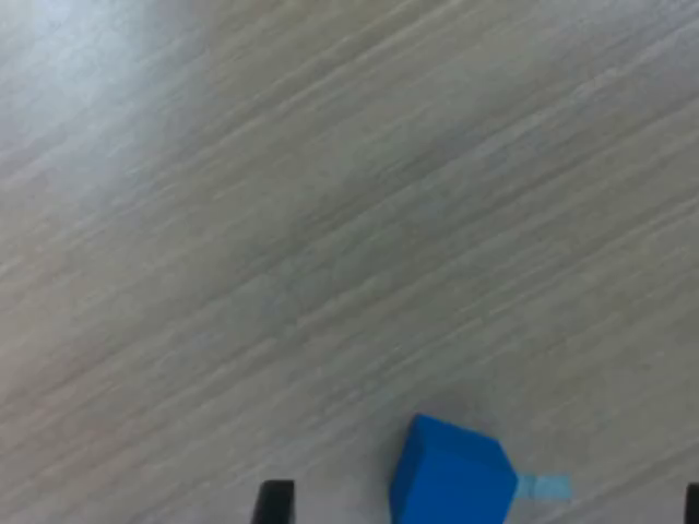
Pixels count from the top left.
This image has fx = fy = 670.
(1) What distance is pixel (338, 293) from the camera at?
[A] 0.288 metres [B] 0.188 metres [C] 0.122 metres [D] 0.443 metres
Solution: B
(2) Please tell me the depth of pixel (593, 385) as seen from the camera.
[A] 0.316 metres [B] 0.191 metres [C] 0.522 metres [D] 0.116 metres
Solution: B
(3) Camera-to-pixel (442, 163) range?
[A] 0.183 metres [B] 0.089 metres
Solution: A
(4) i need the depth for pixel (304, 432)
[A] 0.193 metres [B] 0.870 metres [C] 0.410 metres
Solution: A
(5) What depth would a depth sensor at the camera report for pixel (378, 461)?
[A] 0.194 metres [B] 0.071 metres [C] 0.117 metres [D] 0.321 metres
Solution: A
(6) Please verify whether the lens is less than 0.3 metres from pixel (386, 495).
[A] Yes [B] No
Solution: A
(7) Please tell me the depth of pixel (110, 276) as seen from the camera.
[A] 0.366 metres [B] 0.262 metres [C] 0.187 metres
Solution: C
